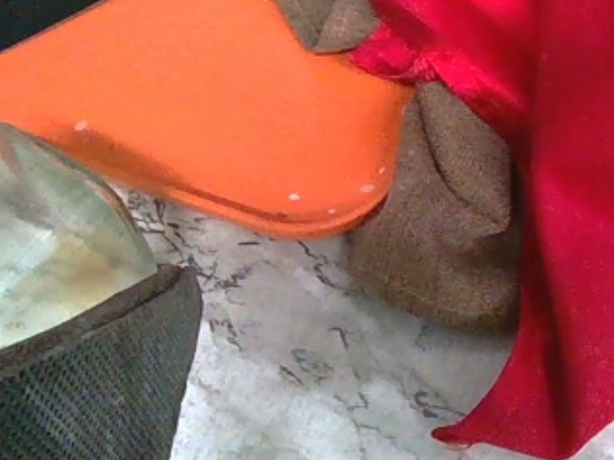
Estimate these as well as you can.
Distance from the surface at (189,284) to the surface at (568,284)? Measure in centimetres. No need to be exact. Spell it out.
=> Ten centimetres
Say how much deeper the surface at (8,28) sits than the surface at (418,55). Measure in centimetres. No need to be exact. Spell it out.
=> Seven centimetres
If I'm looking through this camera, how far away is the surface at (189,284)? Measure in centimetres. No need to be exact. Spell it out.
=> Fifteen centimetres
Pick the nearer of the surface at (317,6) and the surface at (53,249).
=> The surface at (53,249)
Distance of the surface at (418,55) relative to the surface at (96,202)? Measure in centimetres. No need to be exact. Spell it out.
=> Eleven centimetres
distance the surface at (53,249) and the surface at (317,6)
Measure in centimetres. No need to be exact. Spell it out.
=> Fourteen centimetres
